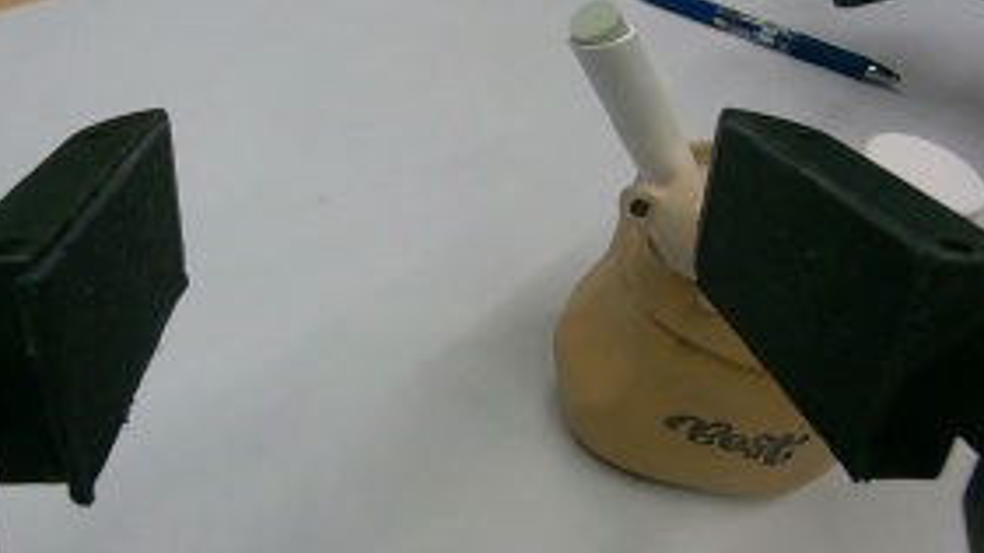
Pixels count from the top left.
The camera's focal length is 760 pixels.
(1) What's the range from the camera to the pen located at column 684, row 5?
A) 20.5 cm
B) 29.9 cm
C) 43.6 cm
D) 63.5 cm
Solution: C
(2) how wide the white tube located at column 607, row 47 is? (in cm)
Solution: 1.2 cm
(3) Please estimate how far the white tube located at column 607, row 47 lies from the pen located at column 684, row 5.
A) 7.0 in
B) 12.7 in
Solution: B
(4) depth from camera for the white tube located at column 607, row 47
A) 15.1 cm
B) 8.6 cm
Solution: A
